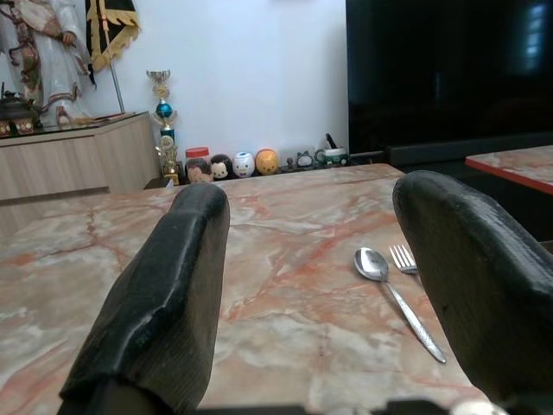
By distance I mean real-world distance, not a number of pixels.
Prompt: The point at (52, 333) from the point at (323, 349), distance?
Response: 30.9cm or so.

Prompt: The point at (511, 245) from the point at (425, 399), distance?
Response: 26.9cm or so.

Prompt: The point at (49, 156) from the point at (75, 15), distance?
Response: 61.6cm or so.

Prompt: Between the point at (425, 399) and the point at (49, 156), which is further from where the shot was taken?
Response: The point at (49, 156) sits farther back.

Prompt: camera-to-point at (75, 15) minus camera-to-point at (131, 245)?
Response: 65.1cm more distance.

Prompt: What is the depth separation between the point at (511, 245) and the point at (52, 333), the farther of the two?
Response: 33.6cm.

